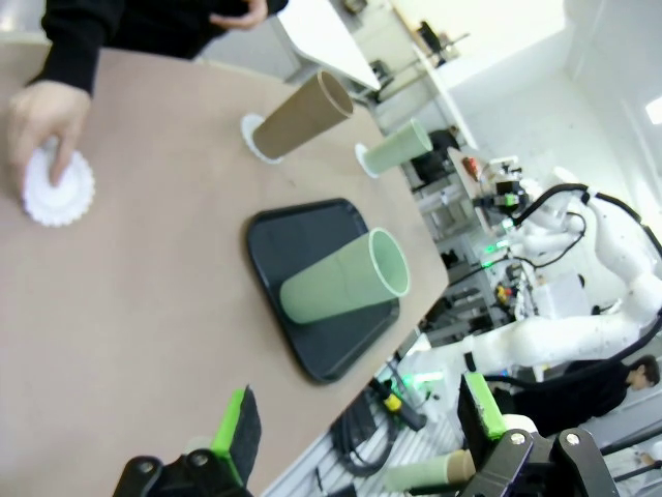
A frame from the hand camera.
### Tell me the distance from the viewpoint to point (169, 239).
It's 402mm away.

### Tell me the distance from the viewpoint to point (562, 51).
It's 3130mm away.

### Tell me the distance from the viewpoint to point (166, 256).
It's 390mm away.

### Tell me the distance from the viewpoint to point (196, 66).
It's 543mm away.

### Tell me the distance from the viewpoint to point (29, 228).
It's 269mm away.

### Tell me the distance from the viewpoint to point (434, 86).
It's 3438mm away.

